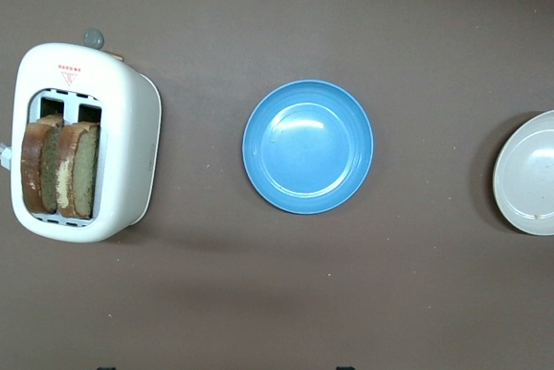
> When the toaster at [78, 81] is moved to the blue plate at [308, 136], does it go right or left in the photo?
right
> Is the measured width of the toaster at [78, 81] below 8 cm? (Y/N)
N
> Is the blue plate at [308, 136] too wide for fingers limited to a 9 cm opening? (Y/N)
Y
